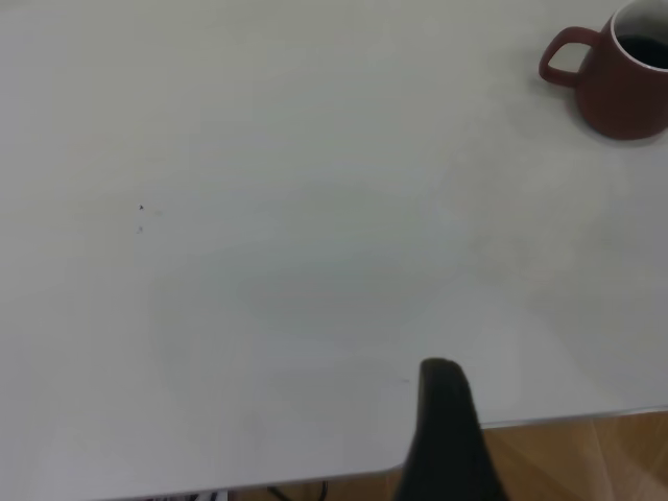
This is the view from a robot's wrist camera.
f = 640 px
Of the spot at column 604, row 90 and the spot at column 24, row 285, the spot at column 604, row 90 is higher.
